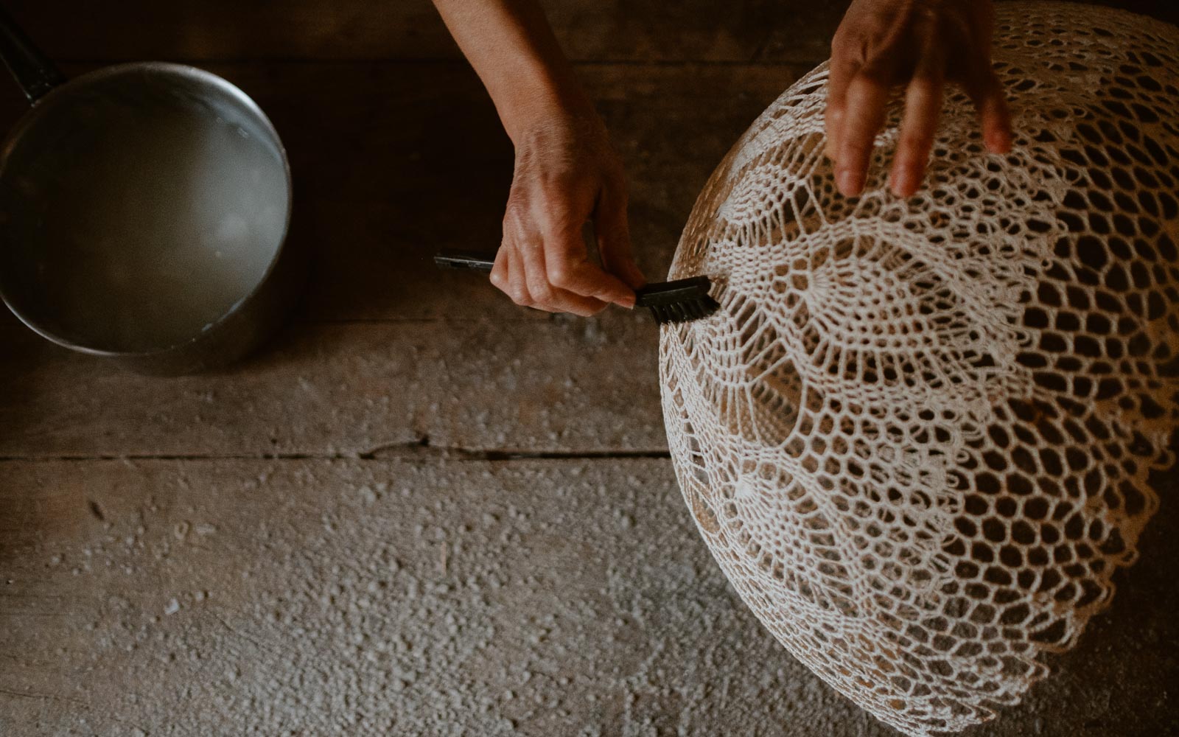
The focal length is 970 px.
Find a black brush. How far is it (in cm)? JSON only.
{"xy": [646, 296], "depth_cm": 55.6}
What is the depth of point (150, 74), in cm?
78.9
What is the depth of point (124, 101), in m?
0.82
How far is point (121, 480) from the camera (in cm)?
81.7
